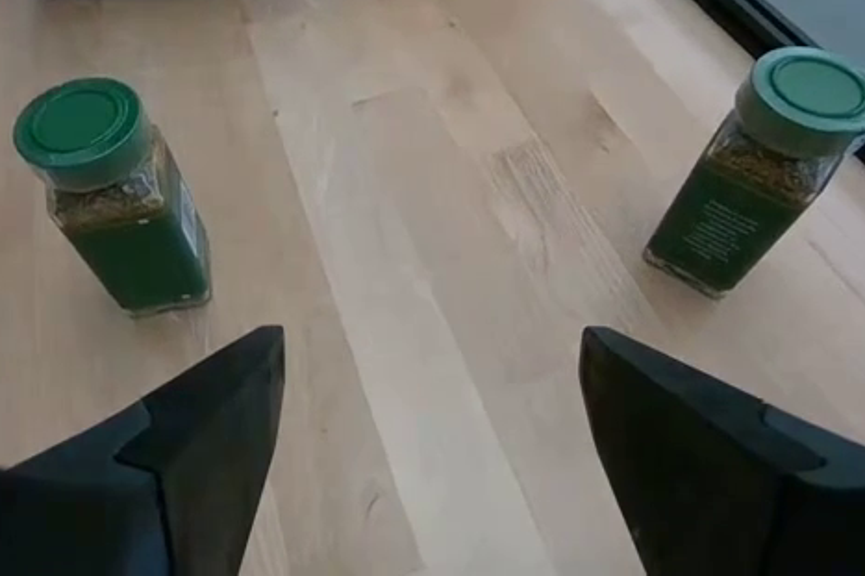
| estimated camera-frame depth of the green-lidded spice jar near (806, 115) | 201 millimetres |
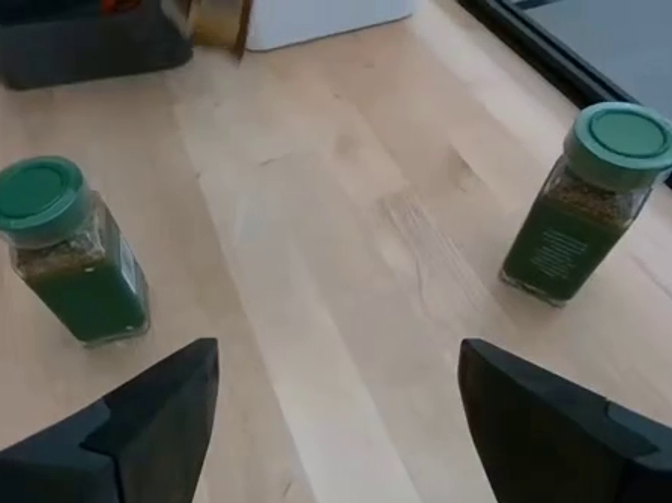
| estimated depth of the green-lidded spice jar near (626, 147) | 205 millimetres |
